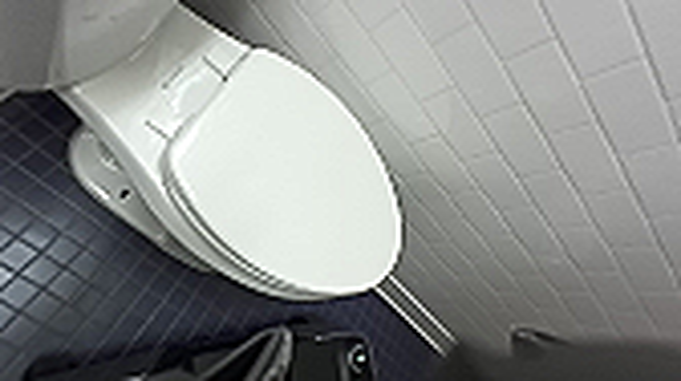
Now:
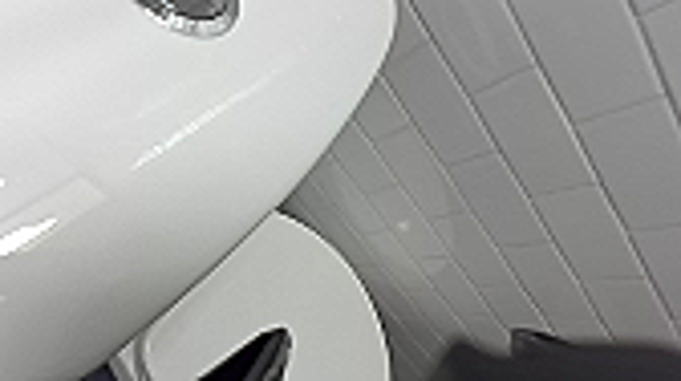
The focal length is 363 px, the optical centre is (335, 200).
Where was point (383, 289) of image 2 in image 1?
[390, 146]
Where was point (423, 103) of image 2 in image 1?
out of view
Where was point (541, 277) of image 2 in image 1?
[547, 88]
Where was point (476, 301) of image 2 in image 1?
[483, 138]
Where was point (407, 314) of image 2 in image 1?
[415, 174]
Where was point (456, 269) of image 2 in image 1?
[463, 103]
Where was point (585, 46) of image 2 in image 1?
out of view
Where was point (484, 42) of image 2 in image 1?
out of view
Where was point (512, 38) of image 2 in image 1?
out of view
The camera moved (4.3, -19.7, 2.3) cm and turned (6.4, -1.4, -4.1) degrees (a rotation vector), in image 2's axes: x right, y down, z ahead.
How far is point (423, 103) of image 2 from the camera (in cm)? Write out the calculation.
Same point in image 1: out of view, so can't triangulate
Estimated depth: about 45.1 cm
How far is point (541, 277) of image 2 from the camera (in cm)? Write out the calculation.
Same point in image 1: (547, 88)
Lens distortion: small
Without the rotation = (547, 88) rotated by (-6.4, 1.4, 4.1) degrees = (559, 145)
Shift in y = 145 - 277 = -132 px
Pixels from centre = 145 - 200 = -55 px
Depth = (focal length * move down - pixels from centre * move ahead) / shift = (363 * (-19.7) - (-55) * 2.3) / (-132) = (-7151.1 - (-126.5)) / (-132) = -7024.6 / (-132) = 53.2 cm
